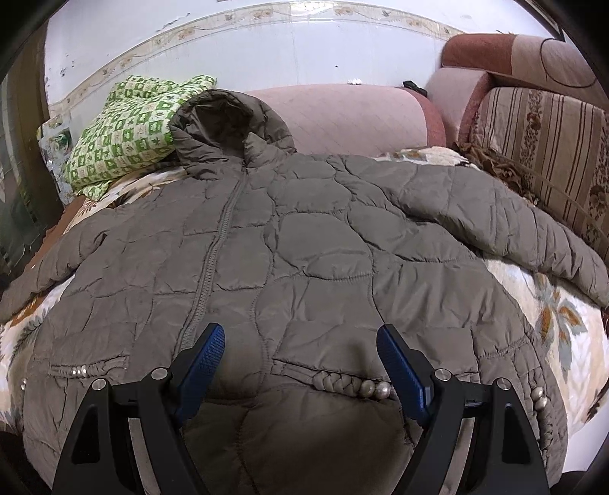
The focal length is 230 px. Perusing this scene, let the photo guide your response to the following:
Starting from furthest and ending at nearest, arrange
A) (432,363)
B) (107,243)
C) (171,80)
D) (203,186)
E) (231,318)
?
(171,80) → (203,186) → (107,243) → (231,318) → (432,363)

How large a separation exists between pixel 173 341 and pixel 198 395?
98mm

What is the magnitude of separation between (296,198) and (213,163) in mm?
230

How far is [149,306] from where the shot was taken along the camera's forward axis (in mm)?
181

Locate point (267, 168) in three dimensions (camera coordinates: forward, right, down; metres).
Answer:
(0.398, -0.060, -0.169)

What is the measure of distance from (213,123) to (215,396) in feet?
1.723

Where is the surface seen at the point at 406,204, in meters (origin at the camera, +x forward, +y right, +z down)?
(0.263, 0.131, -0.071)

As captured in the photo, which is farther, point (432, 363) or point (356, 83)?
point (356, 83)

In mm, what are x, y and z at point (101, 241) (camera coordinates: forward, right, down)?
(273, -321, -32)

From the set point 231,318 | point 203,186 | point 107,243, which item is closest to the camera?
point 231,318

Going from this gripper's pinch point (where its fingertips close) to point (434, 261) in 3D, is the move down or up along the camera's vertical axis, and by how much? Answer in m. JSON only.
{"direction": "up", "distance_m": 0.037}

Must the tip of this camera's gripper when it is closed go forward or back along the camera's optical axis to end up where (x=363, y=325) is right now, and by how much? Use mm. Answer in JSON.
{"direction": "forward", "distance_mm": 30}

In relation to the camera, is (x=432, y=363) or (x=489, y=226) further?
(x=489, y=226)

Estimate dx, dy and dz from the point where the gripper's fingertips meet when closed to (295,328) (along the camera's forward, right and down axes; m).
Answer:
(0.034, -0.005, 0.011)

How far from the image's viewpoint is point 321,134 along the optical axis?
552mm

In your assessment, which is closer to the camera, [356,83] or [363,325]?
[363,325]

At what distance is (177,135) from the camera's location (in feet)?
1.303

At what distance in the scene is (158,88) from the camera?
21.73 inches

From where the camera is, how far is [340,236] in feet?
0.768

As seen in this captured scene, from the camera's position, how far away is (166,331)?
0.160 meters

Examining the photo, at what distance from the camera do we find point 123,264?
0.224m

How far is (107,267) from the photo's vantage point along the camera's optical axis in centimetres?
22.4

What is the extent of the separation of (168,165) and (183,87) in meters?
0.270

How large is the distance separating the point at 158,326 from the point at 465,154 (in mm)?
824

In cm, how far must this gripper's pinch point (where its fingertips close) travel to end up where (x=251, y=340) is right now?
4.9

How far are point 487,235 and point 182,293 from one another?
1.120ft

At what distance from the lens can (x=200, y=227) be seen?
0.274m
